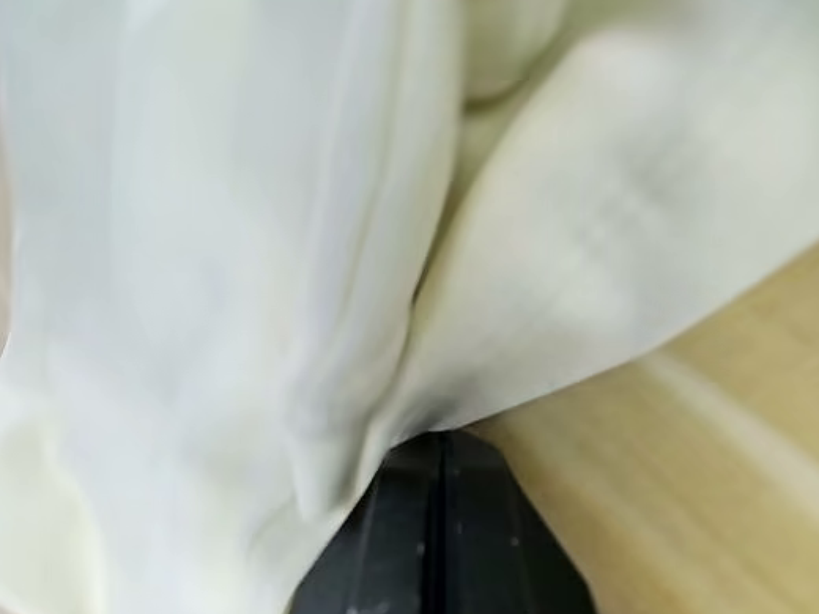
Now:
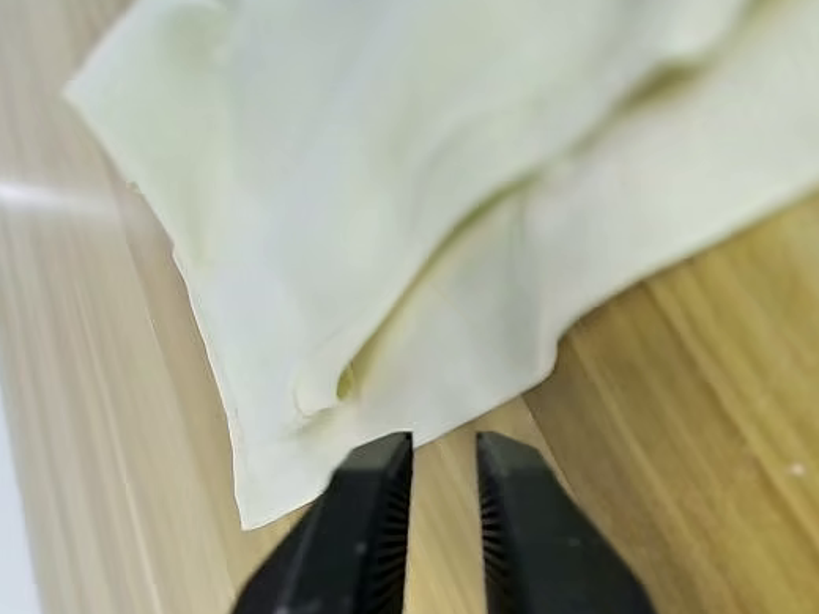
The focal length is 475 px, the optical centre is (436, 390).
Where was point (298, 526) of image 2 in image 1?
on the gripper
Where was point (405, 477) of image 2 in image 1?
on the gripper
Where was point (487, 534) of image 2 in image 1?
on the gripper
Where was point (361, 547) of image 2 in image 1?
on the gripper
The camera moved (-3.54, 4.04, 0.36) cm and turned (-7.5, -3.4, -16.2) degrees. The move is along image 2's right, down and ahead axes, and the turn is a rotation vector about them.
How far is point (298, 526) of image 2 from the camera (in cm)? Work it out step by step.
Match in image 1: it moves with the camera, so can't triangulate
Depth by eye ≈ 6.7 cm
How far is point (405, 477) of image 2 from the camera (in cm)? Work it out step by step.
Match in image 1: it moves with the camera, so can't triangulate
Depth by eye ≈ 8.5 cm
